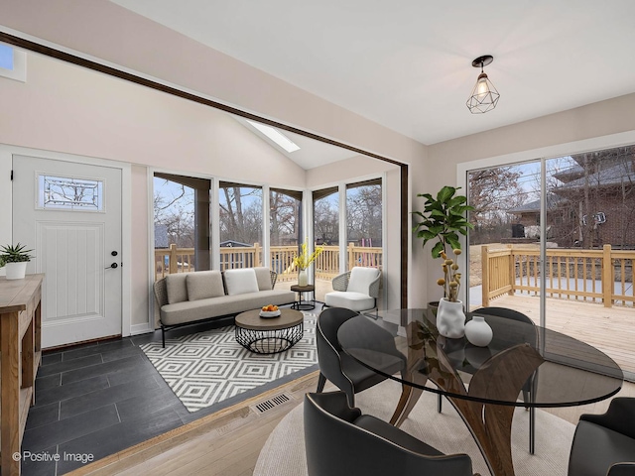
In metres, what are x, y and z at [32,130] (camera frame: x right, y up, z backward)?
(-3.05, 1.15, -3.20)

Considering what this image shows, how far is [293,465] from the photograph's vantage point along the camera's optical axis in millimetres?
1658

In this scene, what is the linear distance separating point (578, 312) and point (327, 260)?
11.6 ft

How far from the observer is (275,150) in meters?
5.46

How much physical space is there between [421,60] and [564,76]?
4.17 ft

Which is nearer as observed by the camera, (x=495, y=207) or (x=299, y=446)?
(x=299, y=446)

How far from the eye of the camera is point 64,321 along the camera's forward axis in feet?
11.3

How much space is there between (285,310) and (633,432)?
3.01 meters

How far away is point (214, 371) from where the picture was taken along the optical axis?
2.82 m

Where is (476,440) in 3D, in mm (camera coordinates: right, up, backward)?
(770, -981, -1446)

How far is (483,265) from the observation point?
3801 mm

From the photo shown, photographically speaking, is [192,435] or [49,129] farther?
[49,129]

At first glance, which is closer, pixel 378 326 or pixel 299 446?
pixel 299 446

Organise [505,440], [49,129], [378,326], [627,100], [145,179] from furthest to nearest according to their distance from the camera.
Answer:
1. [145,179]
2. [49,129]
3. [627,100]
4. [378,326]
5. [505,440]

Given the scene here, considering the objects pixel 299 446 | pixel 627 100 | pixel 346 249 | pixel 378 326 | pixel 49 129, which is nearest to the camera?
pixel 299 446

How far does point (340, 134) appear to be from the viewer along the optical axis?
3051 mm

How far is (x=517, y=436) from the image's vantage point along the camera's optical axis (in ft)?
6.30

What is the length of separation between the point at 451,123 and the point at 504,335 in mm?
2614

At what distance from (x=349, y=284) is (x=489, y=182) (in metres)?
2.42

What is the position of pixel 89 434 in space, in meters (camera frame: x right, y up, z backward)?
(-1.48, -1.28, -1.95)

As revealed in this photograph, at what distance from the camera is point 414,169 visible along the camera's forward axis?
4102 millimetres

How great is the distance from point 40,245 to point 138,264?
99 centimetres

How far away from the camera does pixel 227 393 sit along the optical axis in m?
2.45
